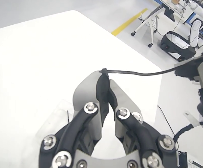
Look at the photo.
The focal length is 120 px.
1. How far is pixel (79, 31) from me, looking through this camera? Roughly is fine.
0.56 m.
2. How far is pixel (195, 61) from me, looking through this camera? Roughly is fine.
0.08 m.
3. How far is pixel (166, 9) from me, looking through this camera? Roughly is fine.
1.89 m.
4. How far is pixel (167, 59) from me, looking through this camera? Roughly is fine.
2.30 m.
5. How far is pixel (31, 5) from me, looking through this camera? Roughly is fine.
1.68 m.
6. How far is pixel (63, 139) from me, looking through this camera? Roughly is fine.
0.07 m.
